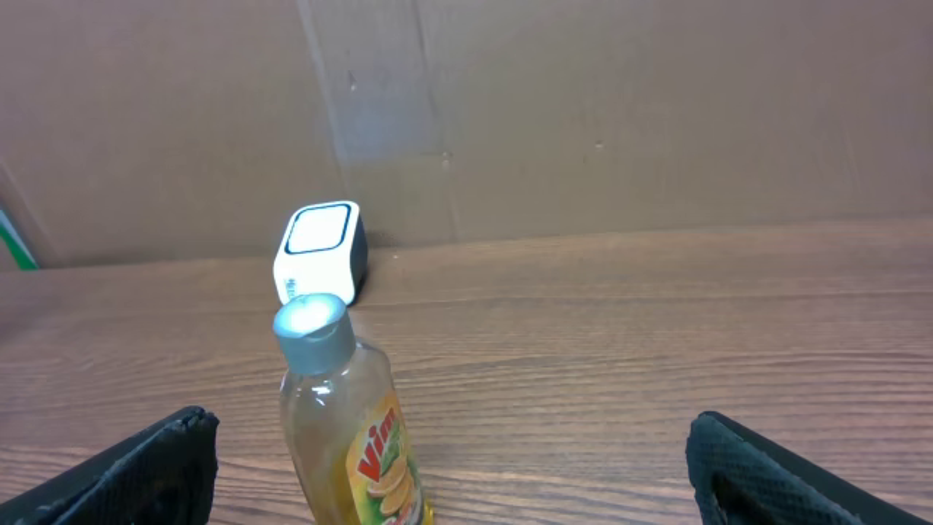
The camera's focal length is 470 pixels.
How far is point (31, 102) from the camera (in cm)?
70.6
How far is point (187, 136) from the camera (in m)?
0.68
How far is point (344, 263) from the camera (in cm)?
51.9
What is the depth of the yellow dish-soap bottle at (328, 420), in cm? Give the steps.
True size ≈ 5.4 cm
Endpoints: (284, 434), (397, 400)
Size in pixels = √((397 − 284)² + (434 − 400)²) = 118 px
Depth = focal length × true size / size in pixels = 470 × 5.4 / 118 = 21.5 cm
